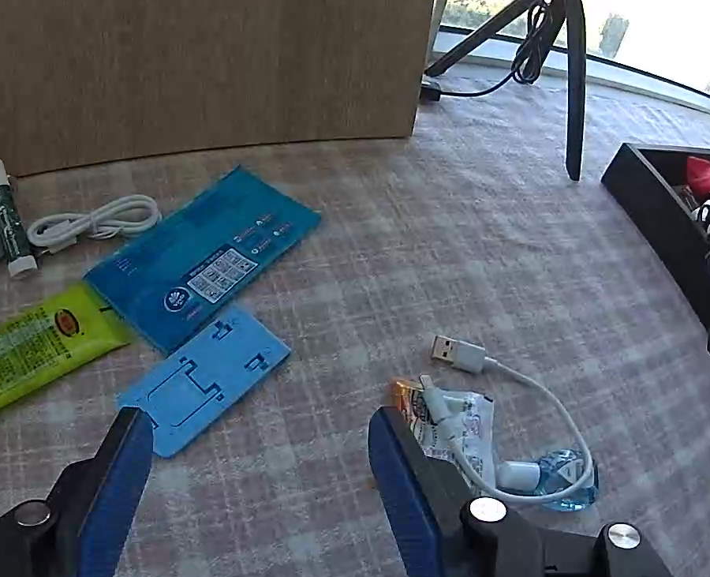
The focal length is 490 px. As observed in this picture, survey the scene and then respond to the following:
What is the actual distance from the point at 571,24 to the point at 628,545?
1.314ft

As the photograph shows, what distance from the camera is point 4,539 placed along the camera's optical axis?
5.5 cm

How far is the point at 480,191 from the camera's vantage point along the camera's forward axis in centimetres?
33.7

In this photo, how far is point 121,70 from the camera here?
236mm

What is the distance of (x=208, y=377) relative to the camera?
200 millimetres

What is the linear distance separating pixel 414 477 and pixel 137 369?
0.155 m

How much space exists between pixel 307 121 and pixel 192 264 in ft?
0.451

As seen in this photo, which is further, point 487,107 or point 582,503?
point 487,107

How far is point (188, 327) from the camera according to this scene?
8.41 inches

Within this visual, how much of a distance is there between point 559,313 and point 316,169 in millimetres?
181

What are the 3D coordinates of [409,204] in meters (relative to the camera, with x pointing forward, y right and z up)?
(0.310, 0.037, 0.054)

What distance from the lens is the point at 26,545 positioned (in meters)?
0.056

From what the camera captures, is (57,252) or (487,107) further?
(487,107)

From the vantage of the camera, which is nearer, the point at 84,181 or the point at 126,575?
the point at 126,575

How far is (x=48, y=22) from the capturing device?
7.75 inches

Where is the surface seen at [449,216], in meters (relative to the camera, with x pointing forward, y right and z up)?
(0.312, 0.063, 0.047)

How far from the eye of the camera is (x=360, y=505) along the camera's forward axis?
18.8cm

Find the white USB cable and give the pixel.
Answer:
(516, 378)
